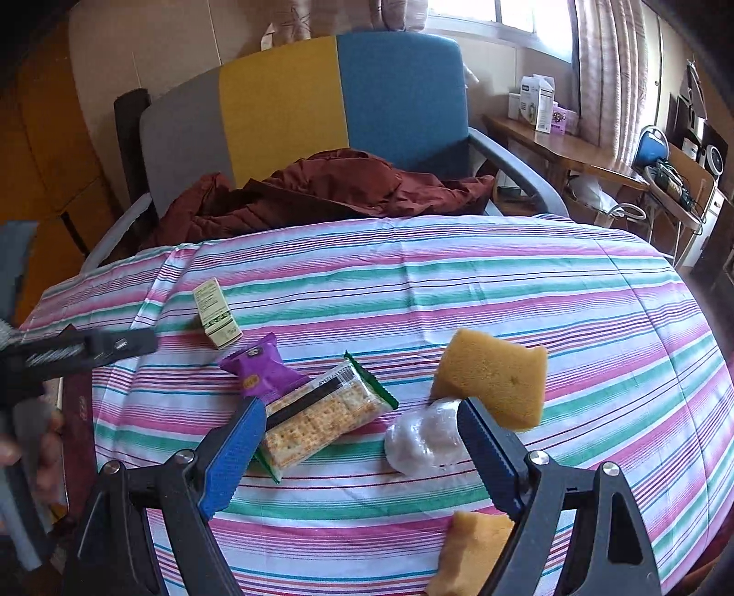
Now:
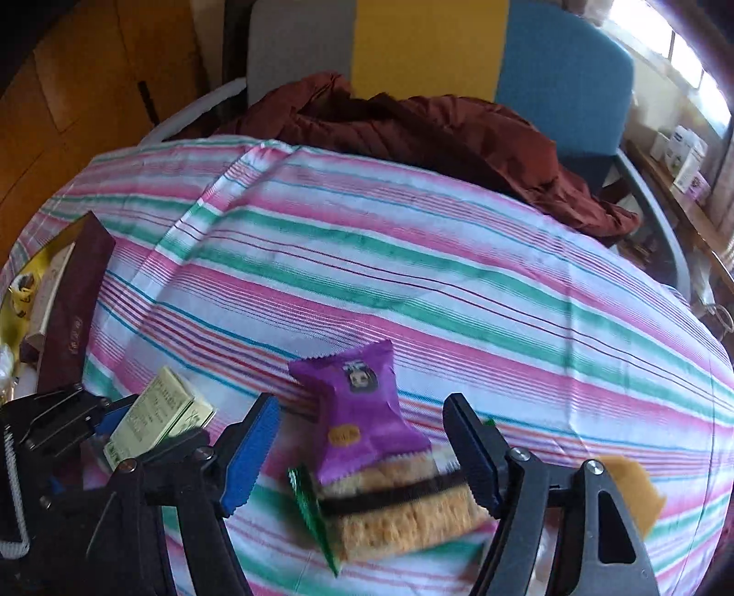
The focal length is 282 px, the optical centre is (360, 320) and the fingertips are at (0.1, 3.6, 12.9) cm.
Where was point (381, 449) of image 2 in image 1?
[278, 387]
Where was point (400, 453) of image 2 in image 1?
[292, 389]
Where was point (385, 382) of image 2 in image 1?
[269, 350]
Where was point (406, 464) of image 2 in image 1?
[295, 391]
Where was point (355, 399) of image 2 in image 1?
[252, 361]
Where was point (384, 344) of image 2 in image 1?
[268, 335]
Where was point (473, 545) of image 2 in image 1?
[376, 444]
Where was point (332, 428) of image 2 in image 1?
[244, 380]
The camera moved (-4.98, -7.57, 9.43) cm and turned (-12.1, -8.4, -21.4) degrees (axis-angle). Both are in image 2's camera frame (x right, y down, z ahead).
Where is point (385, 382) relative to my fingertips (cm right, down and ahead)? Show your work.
Match in image 1: (269, 350)
Lens distortion: small
With the camera's turn undone = (269, 350) rotated by (12.1, 8.4, 21.4) degrees = (318, 265)
Parallax in y = 265 − 382 = -117 px
Pixels from centre = 265 − 320 = -55 px
Depth = (focal length × move down − pixels from centre × move ahead) ÷ parallax = (282 × (-7.57) − (-55) × 9.43) ÷ (-117) = (-2134.74 − (-518.65)) ÷ (-117) = -1616.09 ÷ (-117) = 13.8 cm
Right of the camera = (x − centre x) × depth ÷ focal length = (385 − 360) × 13.8 ÷ 282 = 1.2 cm
Down from the camera = (y − centre y) × depth ÷ focal length = (382 − 320) × 13.8 ÷ 282 = 3.0 cm
From the fingertips = (right, down, depth) − fingertips = (1.2, 3.0, 13.8) − (0.1, 3.6, 12.9) = (1.1, -0.6, 0.9) cm
Between the fingers? maybe
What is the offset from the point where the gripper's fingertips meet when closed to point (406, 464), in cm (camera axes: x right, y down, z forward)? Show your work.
Match in image 1: (295, 391)
Lens distortion: too large to triangulate
Depth ≈ 12.2 cm
Right of the camera ≈ 2.2 cm
Down from the camera ≈ 6.9 cm
From the fingertips = (right, down, depth) − fingertips = (2.2, 6.9, 12.2) − (0.1, 3.6, 12.9) = (2.1, 3.3, -0.7) cm
Between the fingers? no
